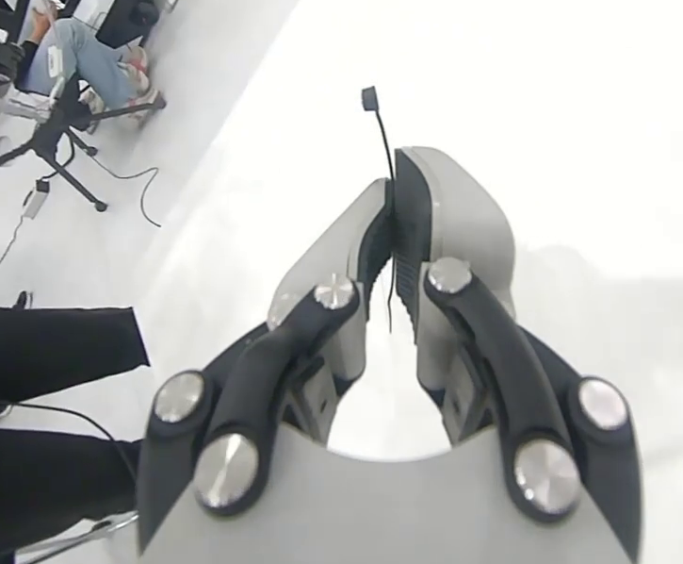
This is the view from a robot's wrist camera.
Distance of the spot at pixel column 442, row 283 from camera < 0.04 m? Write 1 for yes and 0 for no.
0
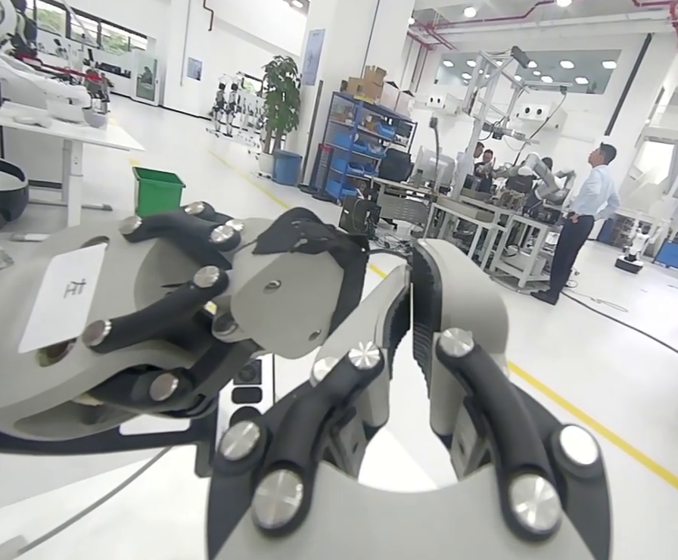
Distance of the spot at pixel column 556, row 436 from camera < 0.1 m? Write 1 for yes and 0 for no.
1
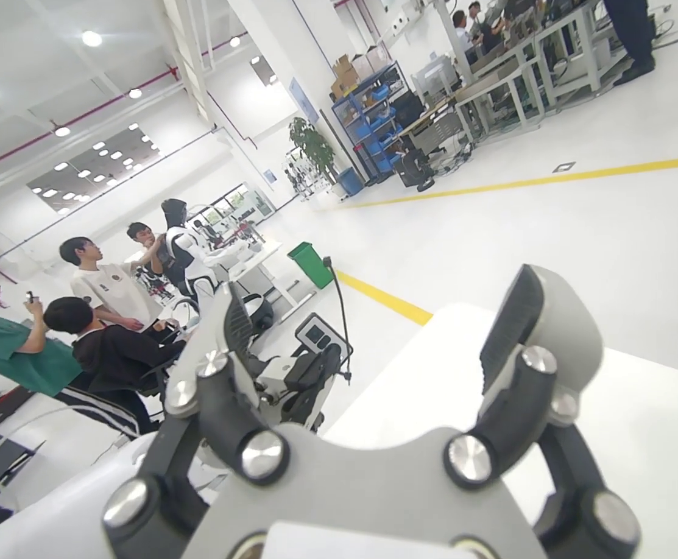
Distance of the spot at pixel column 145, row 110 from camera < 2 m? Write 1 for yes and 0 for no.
0
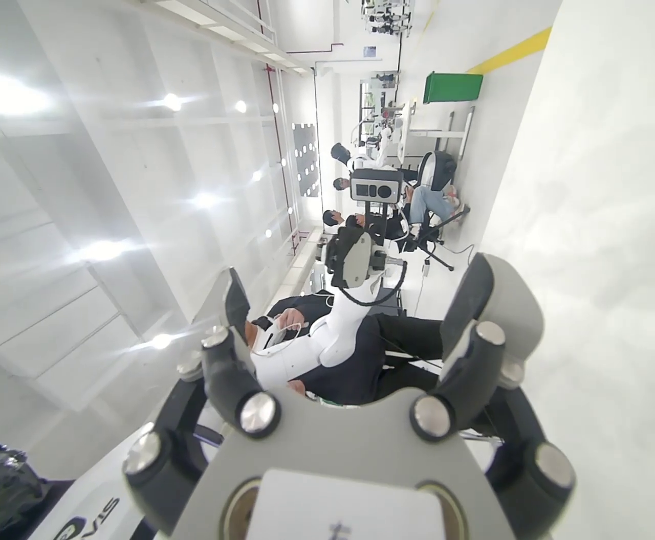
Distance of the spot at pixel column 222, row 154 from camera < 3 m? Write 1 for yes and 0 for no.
0
